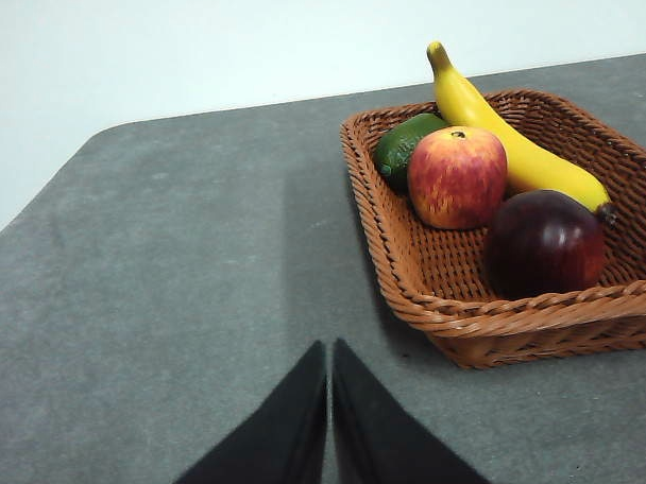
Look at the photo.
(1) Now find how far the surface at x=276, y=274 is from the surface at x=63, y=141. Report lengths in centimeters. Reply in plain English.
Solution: Measured point to point, the surface at x=63, y=141 and the surface at x=276, y=274 are 51.5 centimeters apart.
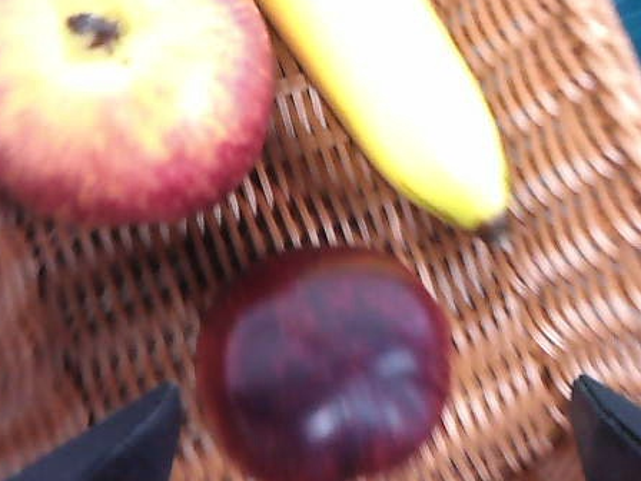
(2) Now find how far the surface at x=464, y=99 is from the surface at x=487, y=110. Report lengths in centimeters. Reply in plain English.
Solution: Measured point to point, the surface at x=487, y=110 and the surface at x=464, y=99 are 1.0 centimeters apart.
